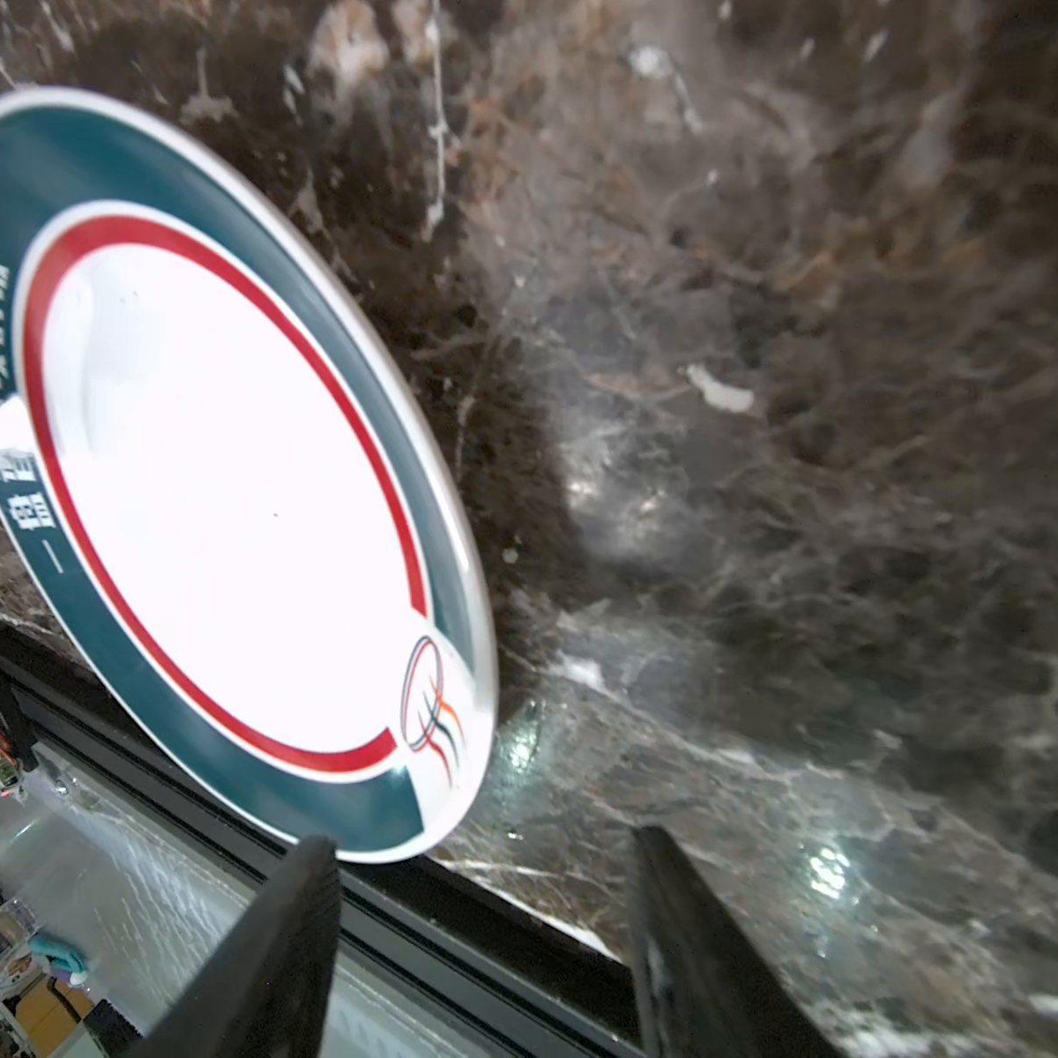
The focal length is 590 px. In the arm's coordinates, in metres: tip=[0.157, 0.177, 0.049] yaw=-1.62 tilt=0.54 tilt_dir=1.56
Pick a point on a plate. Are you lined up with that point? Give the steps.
Plate: at (205, 453)
Where the gripper would land: (576, 698)
Gap right in the image ~ -0.097 m
Gap up in the image ~ 0.035 m
Image right, in the arm's axes = (cos(yaw), sin(yaw)) = (cos(-1.62), sin(-1.62)) = (-0.049, -0.999)
Image up, in the arm's axes = (-sin(yaw), cos(yaw)) = (0.999, -0.049)
Move = gap right * image right + gap up * image up = -0.097 * (-0.049, -0.999) + 0.035 * (0.999, -0.049) = (0.040, 0.095) m
New position = tip + move = (0.157, 0.177) + (0.040, 0.095) = (0.197, 0.272) m
Length of the move = sqrt(0.040**2 + 0.095**2) = 0.103 m
Lined up (within 0.02 m)? 0.103 >= 0.02, so no
